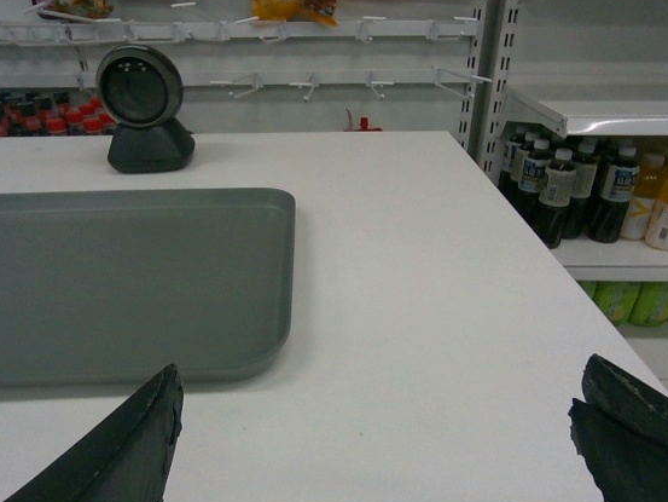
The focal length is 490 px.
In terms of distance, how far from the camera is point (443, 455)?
23.4cm

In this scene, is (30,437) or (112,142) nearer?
(30,437)

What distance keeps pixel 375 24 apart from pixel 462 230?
2.657 feet

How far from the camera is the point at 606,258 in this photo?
3.368 feet

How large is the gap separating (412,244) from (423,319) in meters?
0.110

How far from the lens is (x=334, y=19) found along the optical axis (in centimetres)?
105.3

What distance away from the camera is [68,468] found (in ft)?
0.225

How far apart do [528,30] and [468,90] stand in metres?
0.180

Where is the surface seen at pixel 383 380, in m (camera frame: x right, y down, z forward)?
(0.029, 0.076, 0.280)

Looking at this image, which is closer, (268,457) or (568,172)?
(268,457)

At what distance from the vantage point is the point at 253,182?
0.560m

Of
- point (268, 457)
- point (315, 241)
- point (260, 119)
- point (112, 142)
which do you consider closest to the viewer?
point (268, 457)

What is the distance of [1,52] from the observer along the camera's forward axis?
1.122 meters

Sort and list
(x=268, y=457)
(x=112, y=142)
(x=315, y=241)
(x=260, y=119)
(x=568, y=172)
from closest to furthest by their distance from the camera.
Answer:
(x=268, y=457), (x=315, y=241), (x=112, y=142), (x=568, y=172), (x=260, y=119)

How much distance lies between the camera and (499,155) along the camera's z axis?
4.123ft

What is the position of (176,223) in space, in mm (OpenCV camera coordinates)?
(-148, -26, 455)

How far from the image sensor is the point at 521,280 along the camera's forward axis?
379mm

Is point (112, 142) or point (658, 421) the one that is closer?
point (658, 421)

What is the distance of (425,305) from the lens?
13.70 inches

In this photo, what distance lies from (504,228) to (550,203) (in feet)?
2.101

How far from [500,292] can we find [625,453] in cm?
28.9

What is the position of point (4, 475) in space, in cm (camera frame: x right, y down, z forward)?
(-15.8, 10.8, 22.5)

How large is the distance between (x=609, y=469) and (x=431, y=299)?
0.267 m
